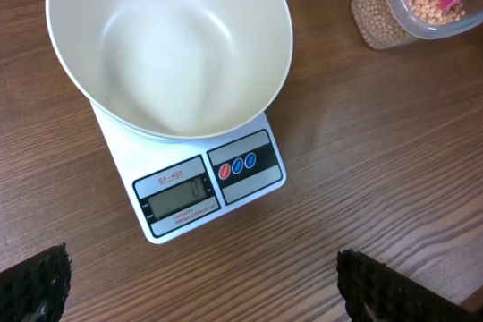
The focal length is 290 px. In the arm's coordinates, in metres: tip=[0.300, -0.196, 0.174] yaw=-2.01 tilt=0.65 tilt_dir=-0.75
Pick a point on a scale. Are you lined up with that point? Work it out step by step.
Scale: pixel (191, 193)
Where the gripper would land, going straight down: (165, 228)
Gap right in the image ≈ 0.023 m
Gap up in the image ≈ 0.032 m
Image right, in the arm's axes = (cos(yaw), sin(yaw)) = (cos(-2.01), sin(-2.01)) = (-0.425, -0.905)
Image up, in the arm's axes = (-sin(yaw), cos(yaw)) = (0.905, -0.425)
Move = gap right × image right + gap up × image up = 0.023 × (-0.425, -0.905) + 0.032 × (0.905, -0.425) = (0.019, -0.034) m
New position = tip + move = (0.300, -0.196) + (0.019, -0.034) = (0.319, -0.230) m
Distance to move = √(0.019² + (-0.034)²) = 0.039 m
Lined up (within 0.02 m)? 0.039 ≥ 0.02, so no
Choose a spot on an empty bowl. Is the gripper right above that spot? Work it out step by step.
Empty bowl: pixel (170, 62)
Where the gripper would land, going straight down: (165, 228)
Gap right in the image ≈ -0.003 m
Gap up in the image ≈ 0.147 m
Image right, in the arm's axes = (cos(yaw), sin(yaw)) = (cos(-2.01), sin(-2.01)) = (-0.425, -0.905)
Image up, in the arm's axes = (-sin(yaw), cos(yaw)) = (0.905, -0.425)
Move = gap right × image right + gap up × image up = -0.003 × (-0.425, -0.905) + 0.147 × (0.905, -0.425) = (0.134, -0.060) m
New position = tip + move = (0.300, -0.196) + (0.134, -0.060) = (0.434, -0.256) m
Distance to move = √(0.134² + (-0.060)²) = 0.147 m
Lined up (within 0.02 m)? 0.147 ≥ 0.02, so no
